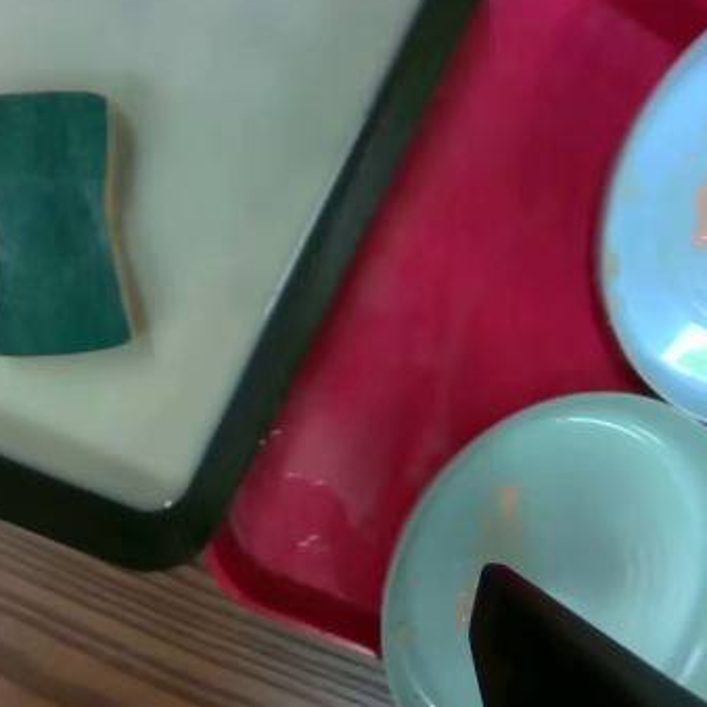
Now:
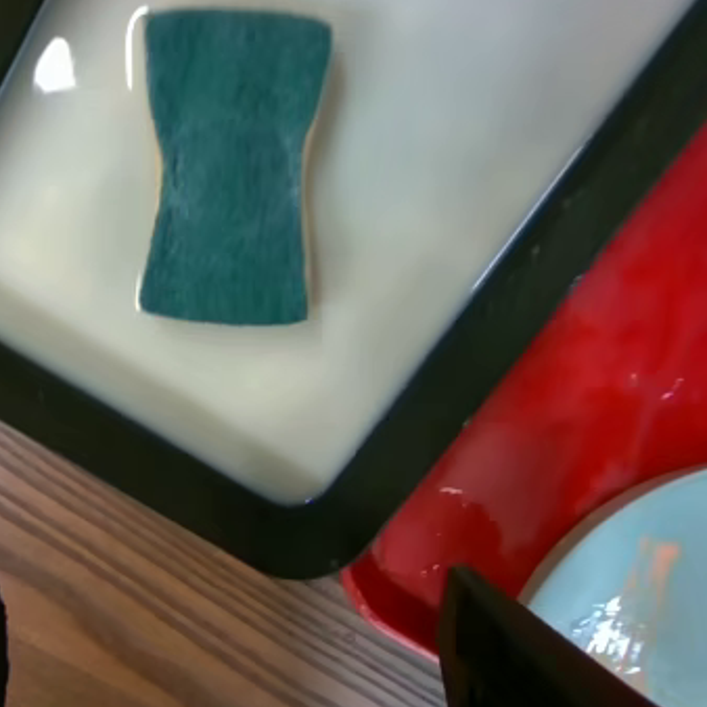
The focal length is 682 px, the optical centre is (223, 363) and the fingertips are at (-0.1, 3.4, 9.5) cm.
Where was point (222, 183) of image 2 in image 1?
[36, 236]
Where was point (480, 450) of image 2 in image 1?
[311, 436]
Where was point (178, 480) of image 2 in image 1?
[47, 501]
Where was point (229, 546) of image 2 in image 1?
[102, 555]
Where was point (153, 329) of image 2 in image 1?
[3, 370]
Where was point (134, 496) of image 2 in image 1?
[16, 523]
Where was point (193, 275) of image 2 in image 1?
[25, 316]
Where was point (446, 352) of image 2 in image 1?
[262, 353]
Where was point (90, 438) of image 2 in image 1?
out of view
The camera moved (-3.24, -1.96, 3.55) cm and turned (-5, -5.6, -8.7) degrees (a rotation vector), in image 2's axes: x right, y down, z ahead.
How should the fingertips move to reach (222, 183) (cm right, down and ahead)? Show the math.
Same point in image 1: (36, 236)
Lens distortion: small
Without the rotation = (36, 236) rotated by (5, 5.6, 8.7) degrees = (128, 155)
Shift in x = 128 - 222 = -94 px
Pixels from centre = 128 - 223 = -95 px
Depth = (focal length * move right - pixels from centre * move ahead) / shift = (682 * (-3.24) - (-95) * 3.55) / (-94) = (-2209.68 - (-337.25)) / (-94) = -1872.43 / (-94) = 19.9 cm
Right of the camera = (x - centre x) * depth / focal length = (222 - 223) * 19.9 / 682 = 0.0 cm
Down from the camera = (y - centre y) * depth / focal length = (183 - 363) * 19.9 / 682 = -5.3 cm
From the fingertips = (right, down, depth) - fingertips = (0.0, -5.3, 19.9) - (-0.1, 3.4, 9.5) = (0.1, -8.7, 10.4) cm
Would the fingertips close on that exact spot? no
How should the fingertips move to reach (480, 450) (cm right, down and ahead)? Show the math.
Same point in image 1: (311, 436)
Lens distortion: small
Without the rotation = (311, 436) rotated by (5, 5.6, 8.7) degrees = (371, 395)
Shift in x = 371 - 480 = -109 px
Pixels from centre = 371 - 223 = 148 px
Depth = (focal length * move right - pixels from centre * move ahead) / shift = (682 * (-3.24) - 148 * 3.55) / (-109) = (-2209.68 - 525.4) / (-109) = -2735.08 / (-109) = 25.1 cm
Right of the camera = (x - centre x) * depth / focal length = (480 - 223) * 25.1 / 682 = 9.5 cm
Down from the camera = (y - centre y) * depth / focal length = (450 - 363) * 25.1 / 682 = 3.2 cm
From the fingertips = (right, down, depth) - fingertips = (9.5, 3.2, 25.1) - (-0.1, 3.4, 9.5) = (9.6, -0.2, 15.6) cm
Would the fingertips close on that exact spot? no
